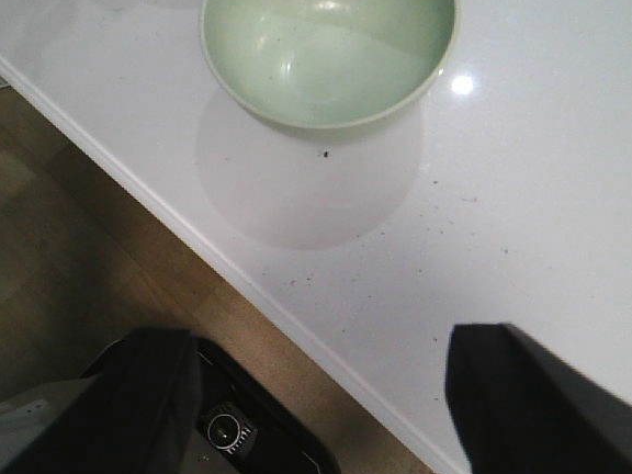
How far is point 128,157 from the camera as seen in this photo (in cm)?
33.3

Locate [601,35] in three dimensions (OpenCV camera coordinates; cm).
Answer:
(17.7, -12.5, 33.6)

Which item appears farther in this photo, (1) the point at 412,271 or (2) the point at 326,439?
(2) the point at 326,439

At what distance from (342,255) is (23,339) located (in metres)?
0.995

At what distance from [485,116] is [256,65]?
0.140 meters

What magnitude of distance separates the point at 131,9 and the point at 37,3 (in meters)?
0.068

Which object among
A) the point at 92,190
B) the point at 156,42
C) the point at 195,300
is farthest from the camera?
the point at 92,190

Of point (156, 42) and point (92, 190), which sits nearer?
point (156, 42)

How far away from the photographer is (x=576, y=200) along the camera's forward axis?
0.306m

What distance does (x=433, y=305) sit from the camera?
295 mm

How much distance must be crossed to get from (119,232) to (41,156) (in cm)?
26.8

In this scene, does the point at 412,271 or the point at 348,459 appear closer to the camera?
the point at 412,271

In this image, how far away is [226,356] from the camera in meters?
1.013

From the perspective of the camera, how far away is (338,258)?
306 mm

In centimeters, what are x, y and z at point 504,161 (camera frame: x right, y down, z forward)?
(11.0, -4.4, 31.6)

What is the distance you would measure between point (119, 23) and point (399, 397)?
298 millimetres

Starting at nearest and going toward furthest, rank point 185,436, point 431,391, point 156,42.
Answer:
point 185,436 → point 431,391 → point 156,42

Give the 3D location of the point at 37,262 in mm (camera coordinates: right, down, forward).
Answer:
(-576, 53, 1125)

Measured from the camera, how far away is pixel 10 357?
1072 millimetres

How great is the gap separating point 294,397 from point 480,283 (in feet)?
2.536

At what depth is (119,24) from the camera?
1.189 feet

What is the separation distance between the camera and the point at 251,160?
327mm

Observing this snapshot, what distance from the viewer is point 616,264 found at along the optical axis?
11.59 inches
